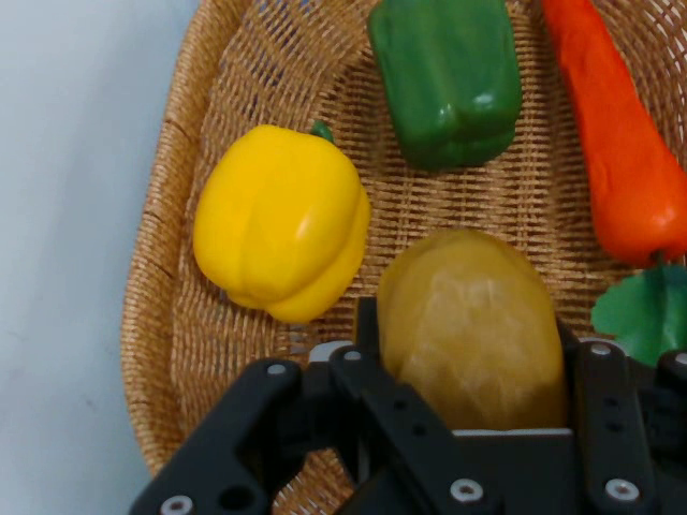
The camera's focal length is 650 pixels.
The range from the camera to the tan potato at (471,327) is 147 mm.
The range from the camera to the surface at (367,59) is 353 mm.
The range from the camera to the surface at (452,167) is 311 mm.
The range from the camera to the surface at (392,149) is 337 mm.
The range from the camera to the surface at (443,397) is 144 mm.
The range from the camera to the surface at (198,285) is 287 mm.
